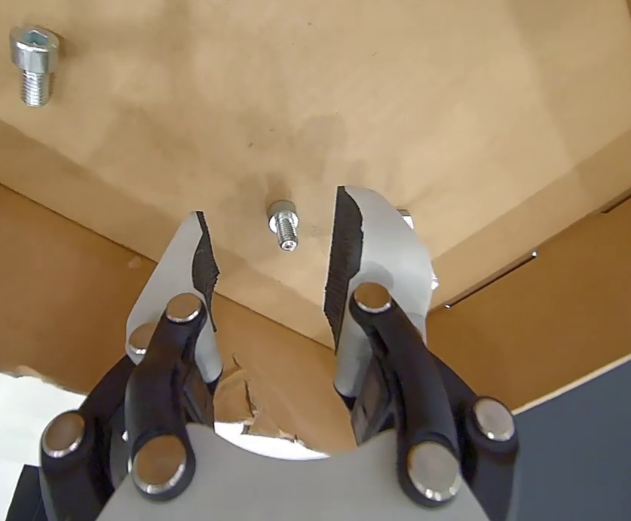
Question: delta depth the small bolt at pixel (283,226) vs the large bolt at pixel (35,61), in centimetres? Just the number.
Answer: 5.6

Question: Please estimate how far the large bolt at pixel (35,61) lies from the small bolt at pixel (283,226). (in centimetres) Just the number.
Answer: 9.3

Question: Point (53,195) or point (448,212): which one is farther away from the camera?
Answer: point (448,212)

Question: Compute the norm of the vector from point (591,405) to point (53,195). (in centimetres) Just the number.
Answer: 89.4

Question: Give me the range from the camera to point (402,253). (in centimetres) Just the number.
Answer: 10.0

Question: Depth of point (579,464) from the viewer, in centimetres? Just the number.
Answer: 67.7

